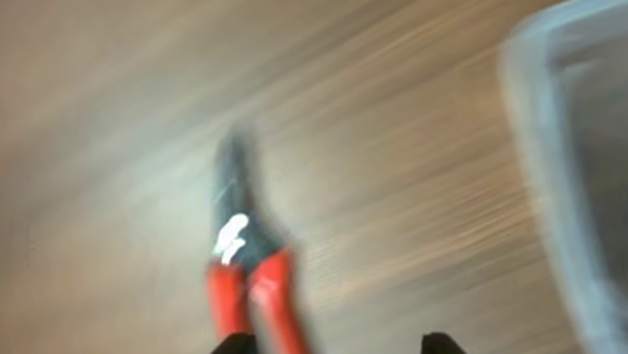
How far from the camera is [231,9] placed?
1.146ft

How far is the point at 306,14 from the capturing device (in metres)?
0.337

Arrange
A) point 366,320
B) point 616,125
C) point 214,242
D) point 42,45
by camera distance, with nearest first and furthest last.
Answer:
point 616,125
point 366,320
point 214,242
point 42,45

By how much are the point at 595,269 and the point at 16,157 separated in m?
0.380

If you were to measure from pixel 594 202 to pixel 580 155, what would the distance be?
0.027 metres

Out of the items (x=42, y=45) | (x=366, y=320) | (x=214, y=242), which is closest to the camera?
(x=366, y=320)

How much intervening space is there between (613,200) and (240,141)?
21.9cm

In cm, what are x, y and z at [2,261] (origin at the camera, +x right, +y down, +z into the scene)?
(-21.9, 5.9, 41.0)

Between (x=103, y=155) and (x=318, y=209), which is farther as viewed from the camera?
(x=103, y=155)

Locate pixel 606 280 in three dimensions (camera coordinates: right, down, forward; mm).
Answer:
(161, 57, 302)

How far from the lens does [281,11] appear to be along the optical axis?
0.341m

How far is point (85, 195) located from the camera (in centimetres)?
38.7

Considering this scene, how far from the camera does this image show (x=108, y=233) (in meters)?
0.384

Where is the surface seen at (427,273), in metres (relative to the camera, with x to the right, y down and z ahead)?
(0.067, 0.056, 0.329)

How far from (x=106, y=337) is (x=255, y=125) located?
179 mm

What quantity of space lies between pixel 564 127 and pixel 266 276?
0.632 feet

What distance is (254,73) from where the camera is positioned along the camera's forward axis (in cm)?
34.8

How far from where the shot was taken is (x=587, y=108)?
0.298 meters

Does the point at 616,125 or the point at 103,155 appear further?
the point at 103,155

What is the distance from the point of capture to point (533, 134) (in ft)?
1.007

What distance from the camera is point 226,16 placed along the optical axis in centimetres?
35.1

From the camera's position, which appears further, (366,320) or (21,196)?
(21,196)

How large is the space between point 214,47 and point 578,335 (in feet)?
0.899
